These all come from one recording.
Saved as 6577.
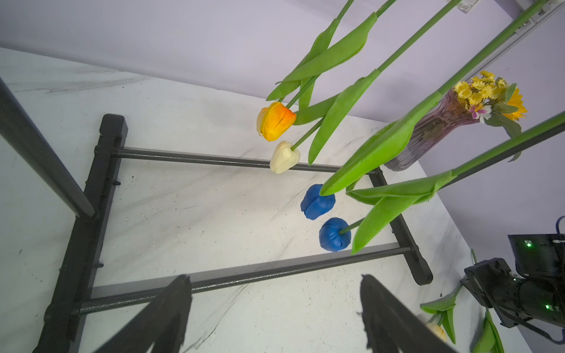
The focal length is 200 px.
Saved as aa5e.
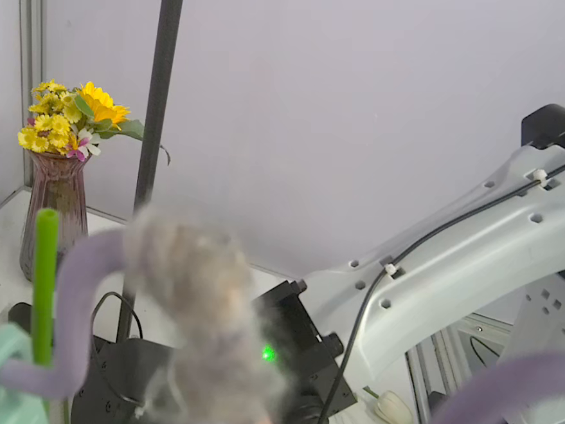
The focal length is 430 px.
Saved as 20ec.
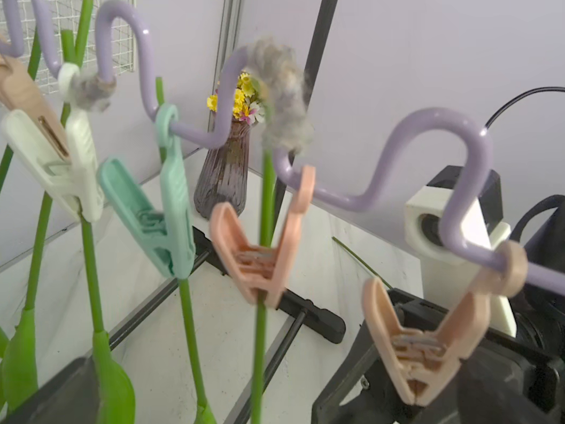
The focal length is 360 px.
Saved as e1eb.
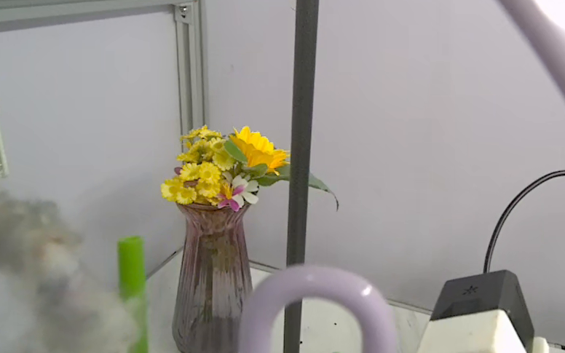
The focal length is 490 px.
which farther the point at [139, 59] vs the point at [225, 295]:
the point at [139, 59]
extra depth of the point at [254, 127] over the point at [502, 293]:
0.68 meters
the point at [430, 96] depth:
0.69 meters
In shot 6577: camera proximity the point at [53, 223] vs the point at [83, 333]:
the point at [83, 333]
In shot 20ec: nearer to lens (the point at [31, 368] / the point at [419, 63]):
the point at [31, 368]
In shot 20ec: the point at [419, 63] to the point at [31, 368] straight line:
0.69 meters
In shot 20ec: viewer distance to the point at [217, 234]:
0.13 meters
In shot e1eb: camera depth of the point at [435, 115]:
0.69 meters
